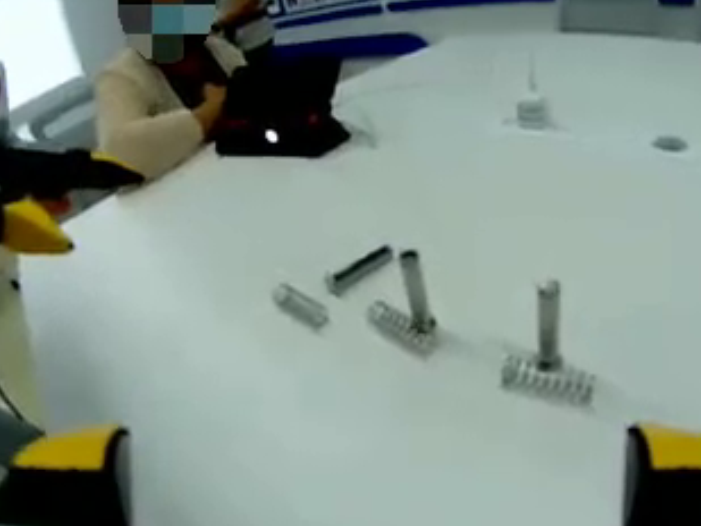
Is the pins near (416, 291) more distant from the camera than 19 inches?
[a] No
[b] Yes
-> [a] No
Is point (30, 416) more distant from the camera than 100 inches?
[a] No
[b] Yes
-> [a] No
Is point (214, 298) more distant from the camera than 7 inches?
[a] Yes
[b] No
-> [a] Yes
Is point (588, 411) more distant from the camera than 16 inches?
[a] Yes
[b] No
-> [b] No
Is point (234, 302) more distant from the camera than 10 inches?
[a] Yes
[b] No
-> [a] Yes
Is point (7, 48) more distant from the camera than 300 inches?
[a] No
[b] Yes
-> [a] No
